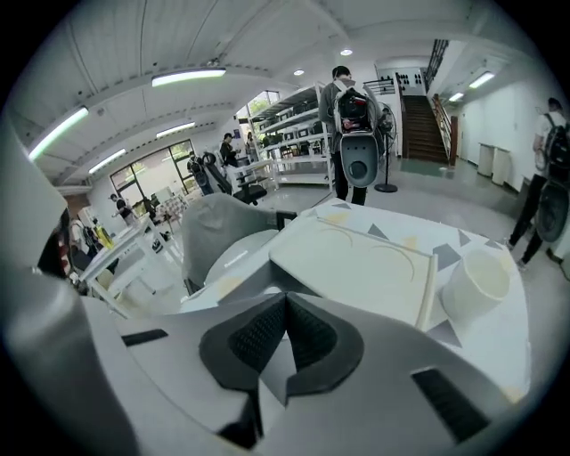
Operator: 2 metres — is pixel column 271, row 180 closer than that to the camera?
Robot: No
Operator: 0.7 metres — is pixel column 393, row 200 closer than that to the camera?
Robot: No
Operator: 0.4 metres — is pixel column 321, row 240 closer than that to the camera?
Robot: Yes
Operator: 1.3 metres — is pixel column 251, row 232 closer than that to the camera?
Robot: Yes
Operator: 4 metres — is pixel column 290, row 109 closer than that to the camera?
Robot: Yes
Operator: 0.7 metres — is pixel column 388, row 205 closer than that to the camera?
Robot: No
